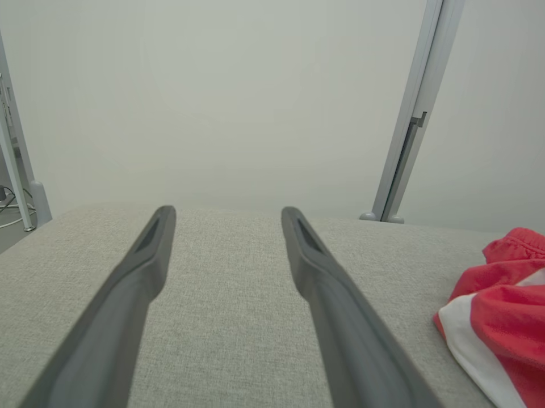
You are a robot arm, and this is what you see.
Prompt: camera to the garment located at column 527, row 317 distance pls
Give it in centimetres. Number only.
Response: 20.2

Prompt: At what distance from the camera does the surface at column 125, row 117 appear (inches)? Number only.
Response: 26.0

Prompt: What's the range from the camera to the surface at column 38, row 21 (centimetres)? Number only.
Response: 55.8

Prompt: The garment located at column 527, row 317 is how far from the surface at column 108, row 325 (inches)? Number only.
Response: 10.2

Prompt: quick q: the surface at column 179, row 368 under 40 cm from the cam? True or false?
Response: True.

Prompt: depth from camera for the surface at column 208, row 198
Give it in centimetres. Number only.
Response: 75.7

